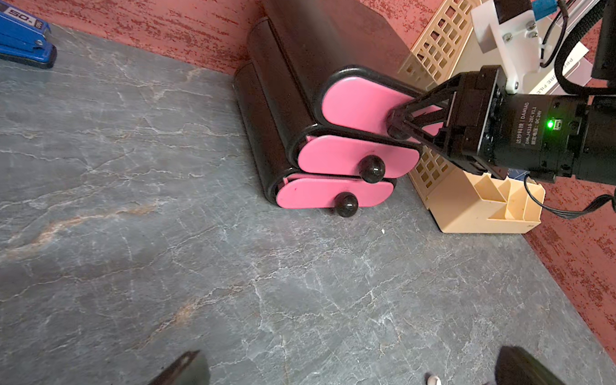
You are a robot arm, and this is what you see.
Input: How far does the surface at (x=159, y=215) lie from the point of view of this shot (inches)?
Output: Roughly 12.1 in from the viewpoint.
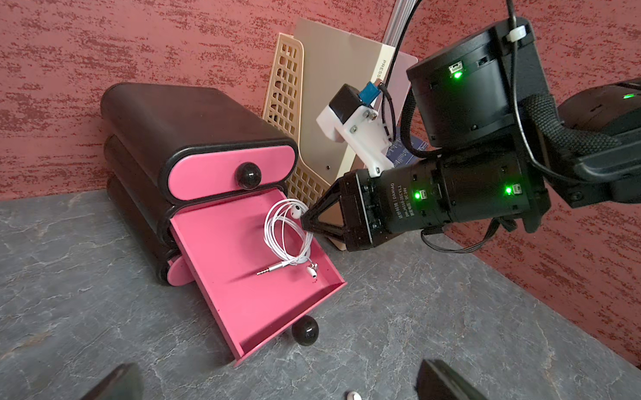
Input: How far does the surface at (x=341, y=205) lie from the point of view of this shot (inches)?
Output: Roughly 10.9 in from the viewpoint.
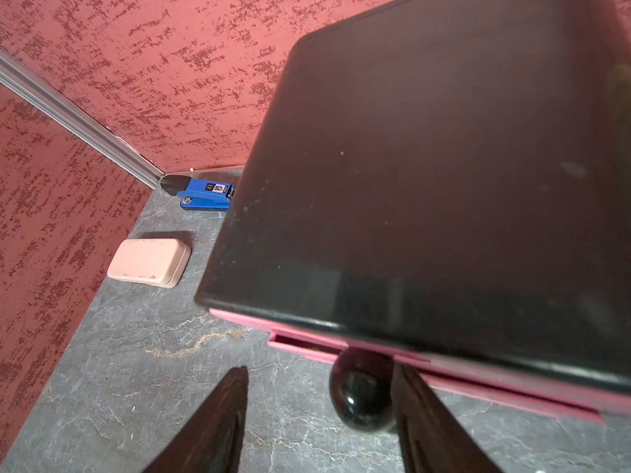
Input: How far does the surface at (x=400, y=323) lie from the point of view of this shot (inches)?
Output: Roughly 3.3 in from the viewpoint.
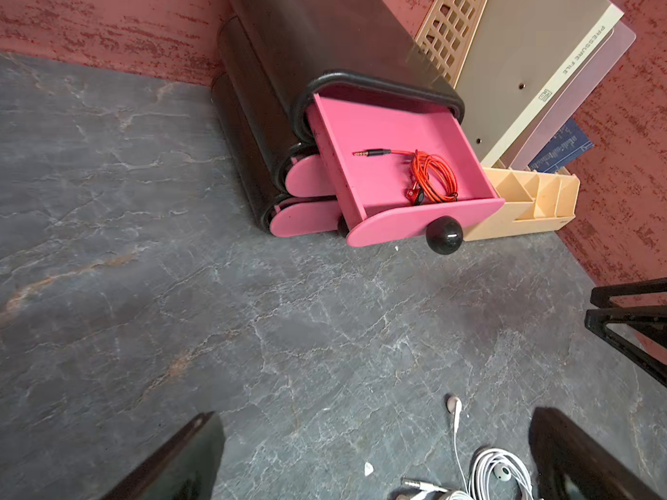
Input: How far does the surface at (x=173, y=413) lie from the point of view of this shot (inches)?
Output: Roughly 9.9 in from the viewpoint.
